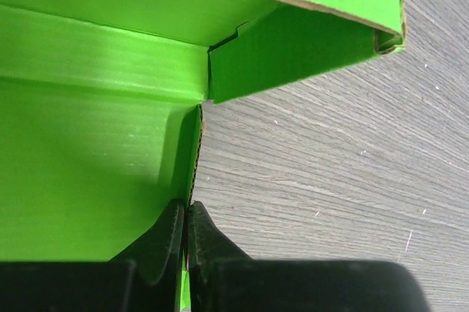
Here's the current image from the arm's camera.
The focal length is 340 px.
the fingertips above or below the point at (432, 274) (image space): Above.
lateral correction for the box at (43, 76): Left.
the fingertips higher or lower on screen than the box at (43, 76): Lower.
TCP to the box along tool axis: 0.7 in.
